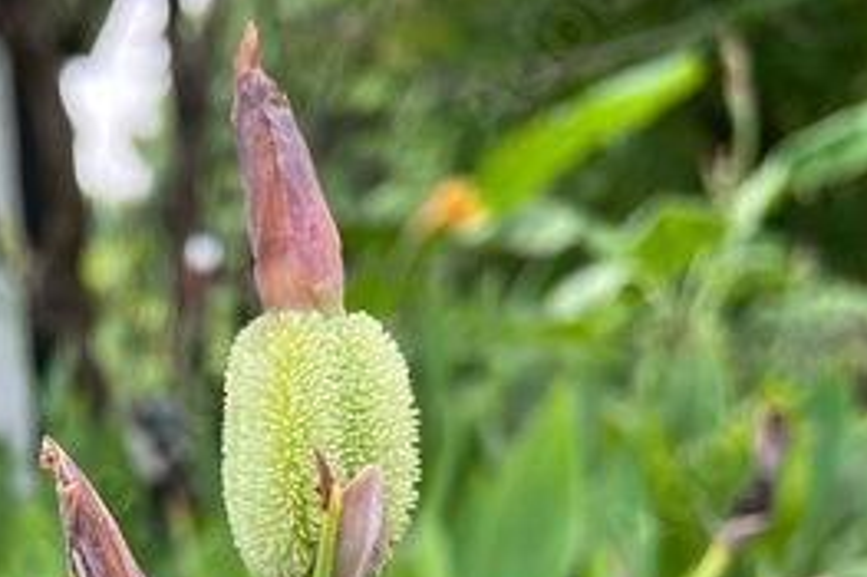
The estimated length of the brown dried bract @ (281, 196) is 2.9 cm.
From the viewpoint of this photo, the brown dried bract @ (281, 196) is 26.4 cm away.
